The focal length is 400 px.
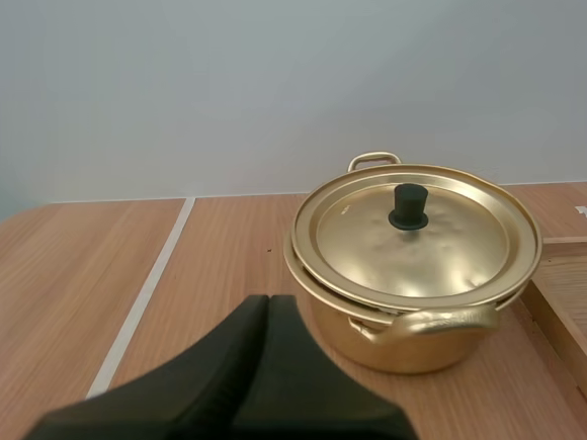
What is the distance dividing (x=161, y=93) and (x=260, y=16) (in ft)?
0.444

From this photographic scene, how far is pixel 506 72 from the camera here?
405 millimetres

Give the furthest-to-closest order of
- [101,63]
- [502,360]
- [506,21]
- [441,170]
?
[101,63], [506,21], [441,170], [502,360]

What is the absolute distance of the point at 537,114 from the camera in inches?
16.84

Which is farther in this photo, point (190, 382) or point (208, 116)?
point (208, 116)

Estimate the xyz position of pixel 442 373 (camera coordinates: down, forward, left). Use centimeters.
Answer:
(10.3, 25.9, -10.0)

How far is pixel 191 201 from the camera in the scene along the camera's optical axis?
487mm

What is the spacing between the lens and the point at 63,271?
1.258 feet

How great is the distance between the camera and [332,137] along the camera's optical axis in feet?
1.481

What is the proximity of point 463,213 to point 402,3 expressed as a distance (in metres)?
0.228

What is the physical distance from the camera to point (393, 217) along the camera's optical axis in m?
0.274

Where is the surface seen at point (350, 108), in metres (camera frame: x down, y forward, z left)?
(-0.124, 0.433, -0.064)

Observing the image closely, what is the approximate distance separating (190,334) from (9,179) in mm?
357

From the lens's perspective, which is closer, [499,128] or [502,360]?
[502,360]

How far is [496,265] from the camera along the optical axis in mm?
239

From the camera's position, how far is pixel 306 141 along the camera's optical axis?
455mm

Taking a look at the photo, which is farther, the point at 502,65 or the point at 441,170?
the point at 502,65

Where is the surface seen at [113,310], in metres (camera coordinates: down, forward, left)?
(0.075, 0.333, 0.149)

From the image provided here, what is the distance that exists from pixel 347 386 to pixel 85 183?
508 millimetres

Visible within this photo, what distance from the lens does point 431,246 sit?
25.2cm

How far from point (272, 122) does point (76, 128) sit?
0.736 feet

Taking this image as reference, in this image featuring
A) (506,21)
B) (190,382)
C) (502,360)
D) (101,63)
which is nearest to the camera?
(190,382)

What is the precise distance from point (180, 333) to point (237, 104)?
25.1cm
